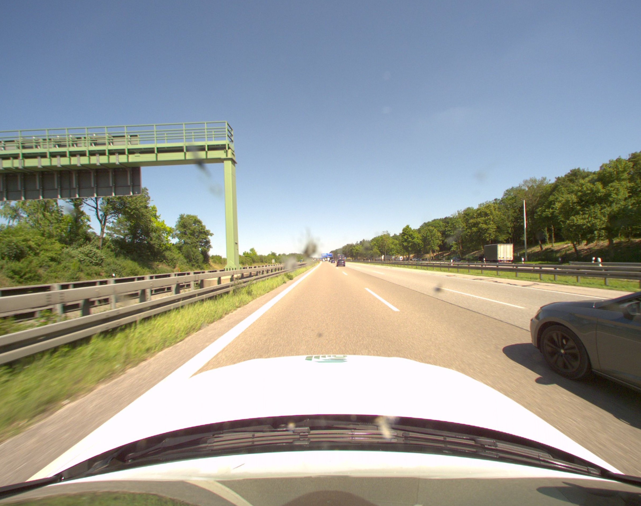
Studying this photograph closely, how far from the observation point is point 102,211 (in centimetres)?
3249

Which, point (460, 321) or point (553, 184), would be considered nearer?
point (460, 321)

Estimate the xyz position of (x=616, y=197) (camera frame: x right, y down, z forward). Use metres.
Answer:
(37.57, -6.90, 32.47)

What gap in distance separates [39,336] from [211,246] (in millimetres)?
59844

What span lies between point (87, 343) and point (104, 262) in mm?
36042

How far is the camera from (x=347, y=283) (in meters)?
15.5

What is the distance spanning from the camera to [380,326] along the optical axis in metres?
5.57

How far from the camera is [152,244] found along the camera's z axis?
4104 cm

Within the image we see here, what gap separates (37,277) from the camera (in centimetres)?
2369

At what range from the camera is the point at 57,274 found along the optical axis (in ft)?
83.8

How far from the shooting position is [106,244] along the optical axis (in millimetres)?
35496

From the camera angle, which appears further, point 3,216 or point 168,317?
point 3,216

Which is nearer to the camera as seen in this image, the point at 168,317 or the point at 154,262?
the point at 168,317

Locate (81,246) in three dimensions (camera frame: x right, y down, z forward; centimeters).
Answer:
(-2902, -83, 3177)

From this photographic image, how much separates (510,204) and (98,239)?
89817 millimetres

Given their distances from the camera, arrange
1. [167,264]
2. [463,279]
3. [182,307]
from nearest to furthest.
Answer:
[182,307], [463,279], [167,264]

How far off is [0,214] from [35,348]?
63034 millimetres

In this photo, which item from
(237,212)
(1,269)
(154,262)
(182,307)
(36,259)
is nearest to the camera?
(182,307)

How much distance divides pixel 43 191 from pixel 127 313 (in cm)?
1598

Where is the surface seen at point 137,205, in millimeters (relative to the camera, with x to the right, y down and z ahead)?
(-23830, -6029, 34008)

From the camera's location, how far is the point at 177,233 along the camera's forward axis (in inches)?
2062

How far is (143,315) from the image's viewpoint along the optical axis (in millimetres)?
4840

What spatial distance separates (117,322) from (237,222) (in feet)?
32.3
